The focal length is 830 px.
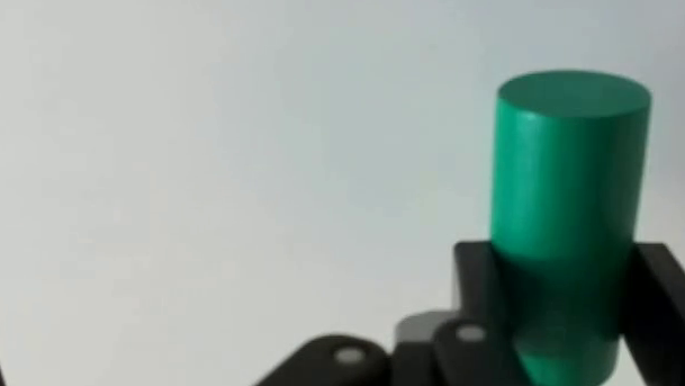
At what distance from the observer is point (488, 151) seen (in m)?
0.208

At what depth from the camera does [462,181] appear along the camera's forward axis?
0.698 ft

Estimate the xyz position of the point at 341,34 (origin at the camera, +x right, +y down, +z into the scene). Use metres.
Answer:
(0.000, -0.038, 0.201)

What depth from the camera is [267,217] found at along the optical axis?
0.228m

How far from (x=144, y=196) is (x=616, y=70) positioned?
12.9 centimetres

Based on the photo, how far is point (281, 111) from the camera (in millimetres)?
213

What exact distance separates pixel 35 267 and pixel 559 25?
0.537ft

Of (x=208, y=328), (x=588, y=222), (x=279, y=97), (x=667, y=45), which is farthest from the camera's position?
(x=208, y=328)

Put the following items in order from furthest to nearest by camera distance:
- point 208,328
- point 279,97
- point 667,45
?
point 208,328, point 279,97, point 667,45

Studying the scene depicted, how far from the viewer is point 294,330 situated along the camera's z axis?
24.4 centimetres

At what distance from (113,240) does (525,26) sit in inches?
5.09

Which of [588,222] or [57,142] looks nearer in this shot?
[588,222]

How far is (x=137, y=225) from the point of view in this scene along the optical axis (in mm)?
236

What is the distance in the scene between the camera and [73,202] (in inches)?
9.30

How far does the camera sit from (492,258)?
15.7 centimetres

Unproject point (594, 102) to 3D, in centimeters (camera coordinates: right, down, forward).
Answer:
(4.5, -1.6, 14.4)

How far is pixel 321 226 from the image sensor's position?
0.743 feet

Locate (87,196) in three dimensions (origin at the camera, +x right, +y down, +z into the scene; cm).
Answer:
(-7.0, 0.1, 23.5)

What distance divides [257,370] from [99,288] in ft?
0.172

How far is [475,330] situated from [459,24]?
0.301 feet

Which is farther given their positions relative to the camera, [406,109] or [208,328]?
[208,328]

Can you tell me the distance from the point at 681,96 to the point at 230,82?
0.364ft

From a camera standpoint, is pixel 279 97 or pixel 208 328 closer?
pixel 279 97
